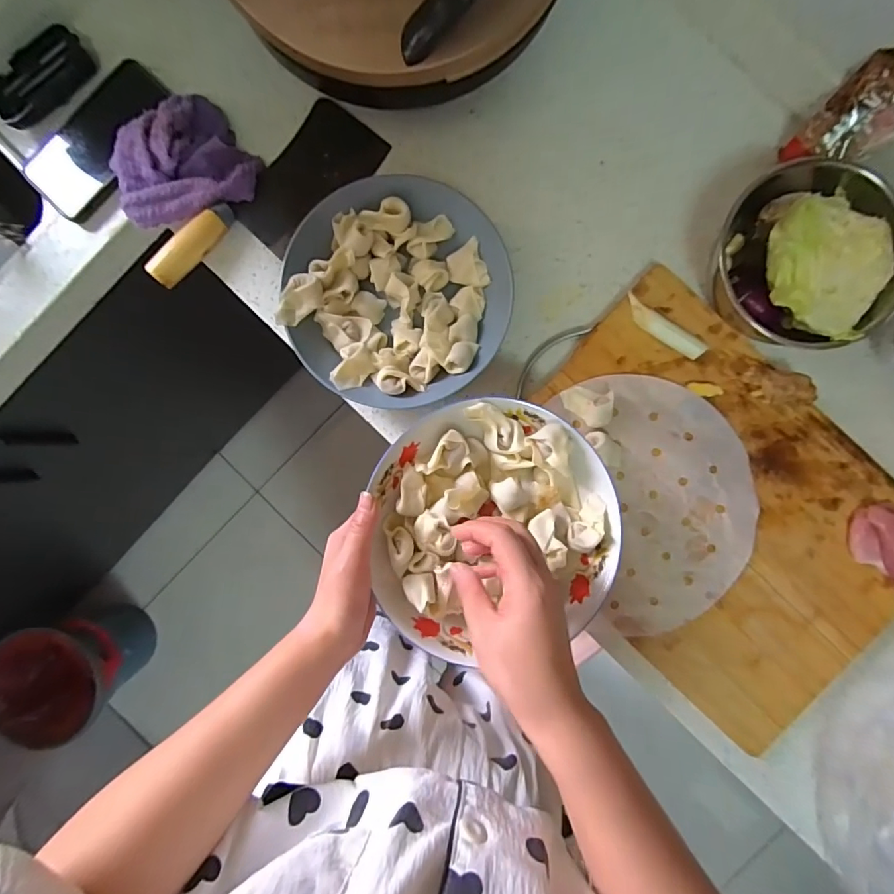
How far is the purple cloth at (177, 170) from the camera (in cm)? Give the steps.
Opposite edges: (109, 163), (264, 164)
Real size across the line of sight ≈ 15.5 cm
Apparent size = sqrt((264 - 109)^2 + (164 - 163)^2) = 155 px
Focal length ≈ 480 px
Distance from the camera = focal length * real size / apparent size = 480 * 15.5 / 155 = 48.0 cm
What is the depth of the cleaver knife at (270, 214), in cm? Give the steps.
Opposite edges: (168, 289), (355, 117)
Real size across the line of sight ≈ 26.2 cm
Apparent size = sqrt((355 - 168)^2 + (289 - 117)^2) = 254 px
Distance from the camera = focal length * real size / apparent size = 480 * 26.2 / 254 = 49.5 cm
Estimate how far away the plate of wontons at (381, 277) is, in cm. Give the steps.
Opposite edges: (279, 295), (513, 294)
Real size across the line of sight ≈ 23.3 cm
Apparent size = sqrt((513 - 279)^2 + (295 - 294)^2) = 234 px
Distance from the camera = focal length * real size / apparent size = 480 * 23.3 / 234 = 47.8 cm
